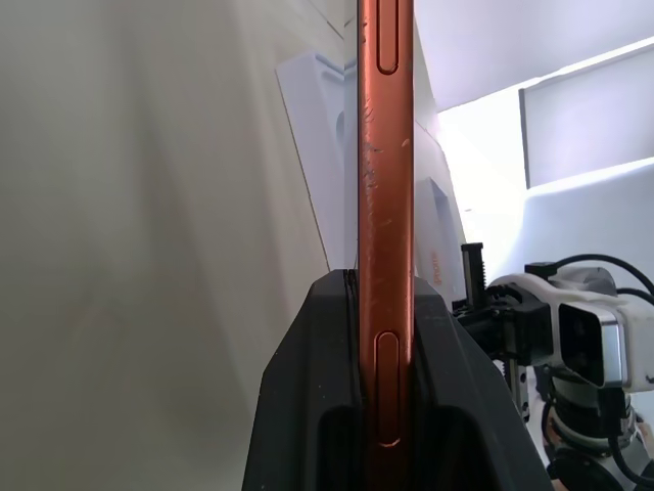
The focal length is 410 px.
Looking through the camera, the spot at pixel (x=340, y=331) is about 2.7 inches away.
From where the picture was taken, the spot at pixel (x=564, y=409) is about 13.3 inches away.
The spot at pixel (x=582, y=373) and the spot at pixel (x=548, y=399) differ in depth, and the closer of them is the spot at pixel (x=582, y=373).
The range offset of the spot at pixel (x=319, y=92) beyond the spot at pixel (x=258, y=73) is 2.0 inches.
